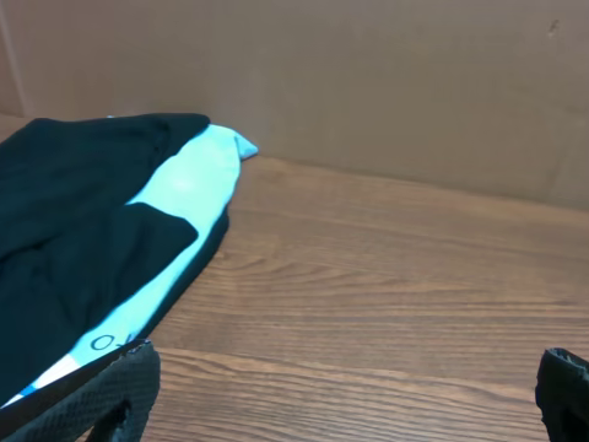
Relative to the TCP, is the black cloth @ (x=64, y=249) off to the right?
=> no
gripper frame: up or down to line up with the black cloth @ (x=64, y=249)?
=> Down.
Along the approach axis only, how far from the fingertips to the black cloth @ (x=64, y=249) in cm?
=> About 18.4 cm.
